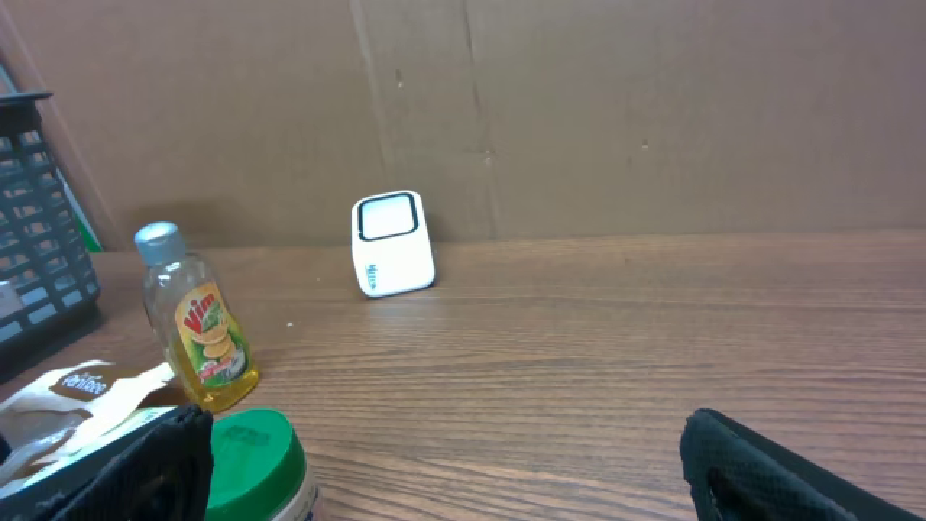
Which is true of the bottle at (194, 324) compared with the green-lidded jar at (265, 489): it is farther from the camera, or it is closer to the camera? -> Farther
Is the bottle wider than 100 mm across? True or false? -> False
Toward the bottle in the image: is the green-lidded jar moved up or down? -> Up
Would the bottle need to be nudged right or left to be horizontally centred in the image? -> Right
